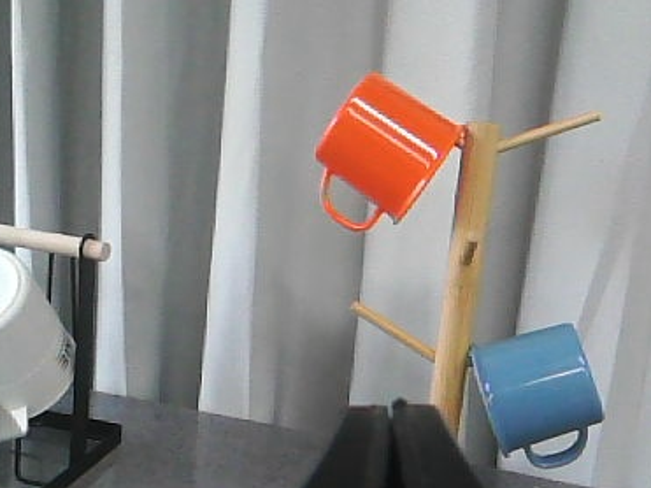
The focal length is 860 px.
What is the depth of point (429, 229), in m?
0.700
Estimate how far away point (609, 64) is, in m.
0.635
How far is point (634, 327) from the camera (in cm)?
66.6
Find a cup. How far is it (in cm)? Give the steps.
Position in the image: (386, 143)
Edge pixels: (330, 125), (422, 189)
Apparent size = sqrt((422 - 330)^2 + (189 - 125)^2) = 112 px
True size ≈ 6.7 cm
Depth = focal length * true size / apparent size = 860 * 6.7 / 112 = 51.4 cm
